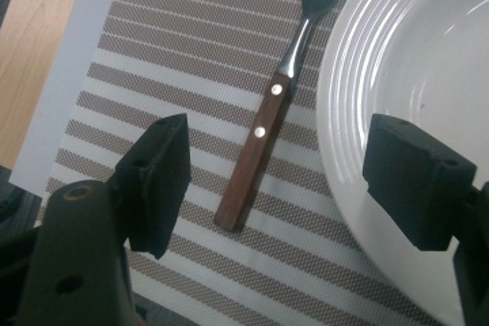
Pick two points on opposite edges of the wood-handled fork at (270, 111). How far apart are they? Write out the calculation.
Physical size ≈ 1.6 cm
Edge pixels: (259, 106), (284, 117)
Apparent size = √((284 - 259)² + (117 - 106)²) = 27 px
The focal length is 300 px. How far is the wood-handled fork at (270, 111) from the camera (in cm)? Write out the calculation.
Distance = focal length · physical size / apparent size = 300 · 1.6 / 27 = 17.8 cm
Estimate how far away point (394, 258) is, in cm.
12.6
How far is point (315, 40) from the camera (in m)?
0.177
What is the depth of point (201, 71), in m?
0.193
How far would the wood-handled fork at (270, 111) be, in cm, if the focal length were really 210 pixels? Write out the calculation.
Distance = focal length · physical size / apparent size = 210 · 1.6 / 27 = 12.4 cm
